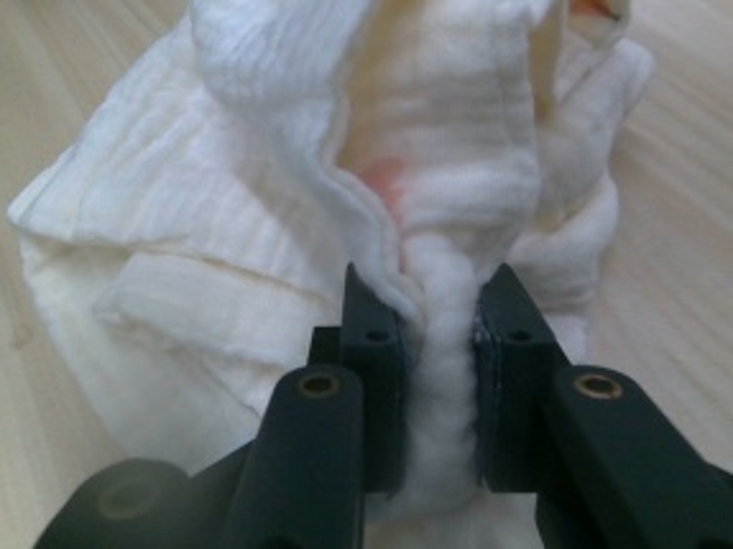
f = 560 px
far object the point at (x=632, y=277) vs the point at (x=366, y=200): the point at (x=632, y=277)
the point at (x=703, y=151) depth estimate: 12.3 centimetres
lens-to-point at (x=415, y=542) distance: 8.4 centimetres
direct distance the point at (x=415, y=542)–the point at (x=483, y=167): 5.9 centimetres
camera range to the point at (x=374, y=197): 8.8 centimetres
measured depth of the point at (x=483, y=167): 8.9 centimetres
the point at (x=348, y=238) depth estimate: 9.0 centimetres
